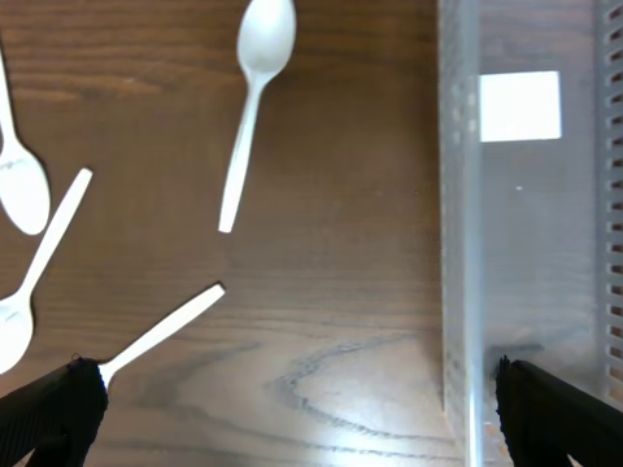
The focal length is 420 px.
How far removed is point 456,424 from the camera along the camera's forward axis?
0.882 ft

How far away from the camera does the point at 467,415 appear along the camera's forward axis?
0.211m

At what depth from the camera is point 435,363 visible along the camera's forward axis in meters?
0.295

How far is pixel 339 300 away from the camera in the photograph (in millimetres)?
295

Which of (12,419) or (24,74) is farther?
(24,74)

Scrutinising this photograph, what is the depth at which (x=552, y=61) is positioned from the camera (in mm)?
288

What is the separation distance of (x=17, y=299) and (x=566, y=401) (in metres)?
0.345

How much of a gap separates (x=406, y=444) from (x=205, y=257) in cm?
19.3

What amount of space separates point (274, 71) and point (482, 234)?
0.180m

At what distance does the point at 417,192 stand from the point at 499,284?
0.084m

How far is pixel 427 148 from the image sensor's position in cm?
29.2

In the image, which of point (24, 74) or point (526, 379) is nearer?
point (526, 379)

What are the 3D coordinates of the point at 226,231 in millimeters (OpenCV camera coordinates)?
(-60, -1, 296)

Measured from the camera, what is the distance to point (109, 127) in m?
0.296

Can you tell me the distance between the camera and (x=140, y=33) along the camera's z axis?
295mm

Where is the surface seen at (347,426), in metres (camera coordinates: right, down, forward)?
(0.025, 0.136, 0.297)

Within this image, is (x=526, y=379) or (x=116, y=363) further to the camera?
(x=116, y=363)

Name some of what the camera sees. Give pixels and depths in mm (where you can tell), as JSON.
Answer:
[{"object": "clear container", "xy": [513, 195]}, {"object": "loose white handle", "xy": [156, 330], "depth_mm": 298}]
